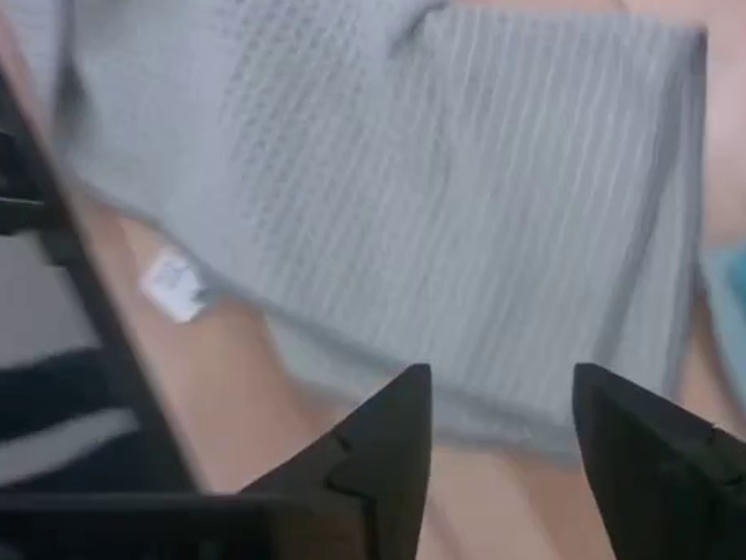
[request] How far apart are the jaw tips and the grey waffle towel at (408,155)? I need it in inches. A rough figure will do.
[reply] 6 inches
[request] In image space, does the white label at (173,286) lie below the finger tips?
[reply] no
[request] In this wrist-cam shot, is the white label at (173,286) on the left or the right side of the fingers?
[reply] left
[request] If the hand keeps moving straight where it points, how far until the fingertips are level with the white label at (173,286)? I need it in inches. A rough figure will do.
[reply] 6 inches
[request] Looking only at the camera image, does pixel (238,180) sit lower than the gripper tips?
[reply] no
